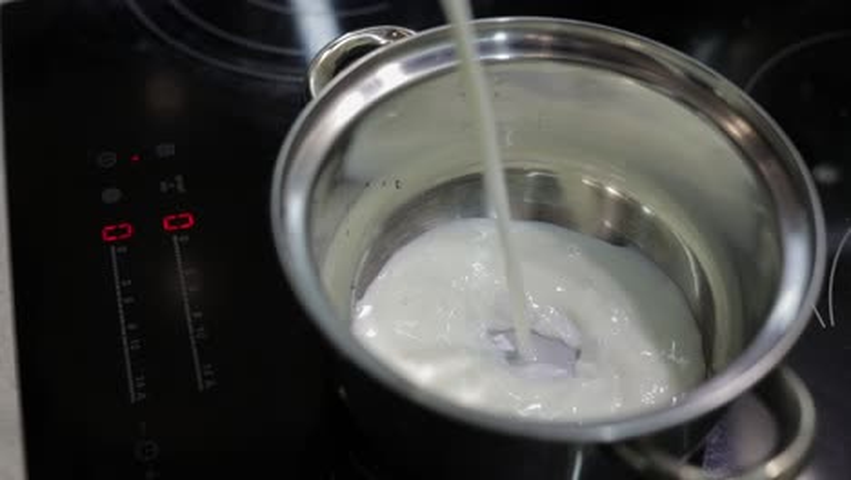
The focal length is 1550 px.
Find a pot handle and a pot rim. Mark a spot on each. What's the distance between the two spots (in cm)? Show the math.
Pot handle: at (348, 53), depth ≈ 65.3 cm
Pot rim: at (631, 426), depth ≈ 52.1 cm
Difference in the image plane ≈ 17.4 cm
Depth difference = 65.3 - 52.1 = 13.2 cm
Straight-line distance = √(difference in the image plane² + depth difference²) = √(17.4² + 13.2²) = 21.8 cm
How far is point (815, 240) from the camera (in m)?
0.574
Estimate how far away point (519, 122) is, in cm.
68.5
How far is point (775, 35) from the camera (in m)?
0.764
